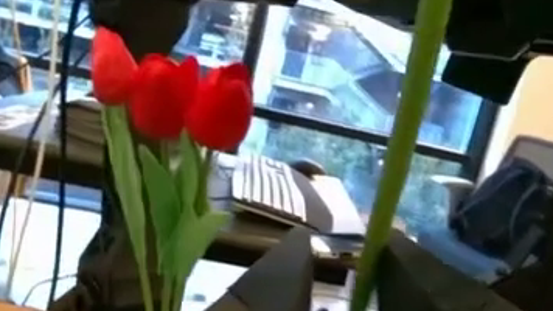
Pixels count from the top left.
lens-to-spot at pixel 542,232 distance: 0.41 metres
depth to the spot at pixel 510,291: 0.42 metres
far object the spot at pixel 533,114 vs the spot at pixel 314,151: the spot at pixel 314,151
